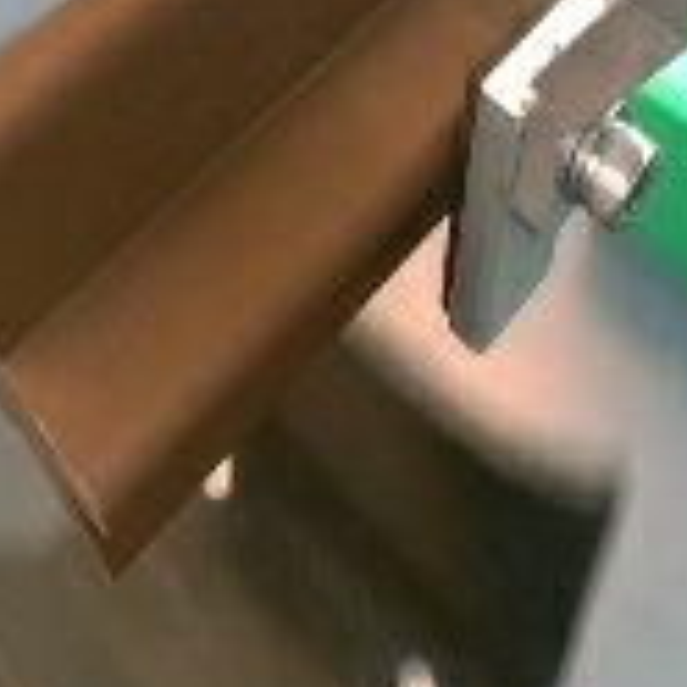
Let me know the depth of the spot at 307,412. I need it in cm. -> 24.5
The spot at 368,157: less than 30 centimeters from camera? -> yes
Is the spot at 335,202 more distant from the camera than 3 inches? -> yes
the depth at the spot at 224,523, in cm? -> 24.2
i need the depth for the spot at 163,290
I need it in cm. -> 12.5
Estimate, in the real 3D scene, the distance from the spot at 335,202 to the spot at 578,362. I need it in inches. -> 6.8
